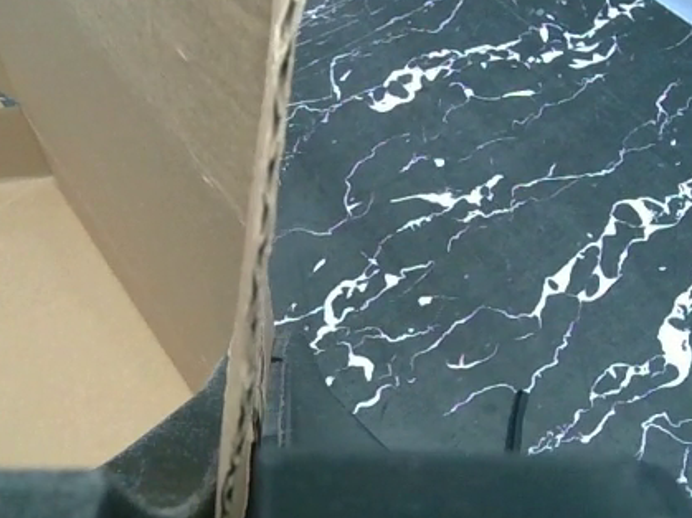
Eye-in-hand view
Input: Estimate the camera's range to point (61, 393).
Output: 35.0 cm.
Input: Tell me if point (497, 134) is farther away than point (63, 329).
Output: Yes.
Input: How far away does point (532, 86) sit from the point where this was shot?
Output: 44.6 cm.
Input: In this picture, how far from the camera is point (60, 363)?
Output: 35.8 cm.
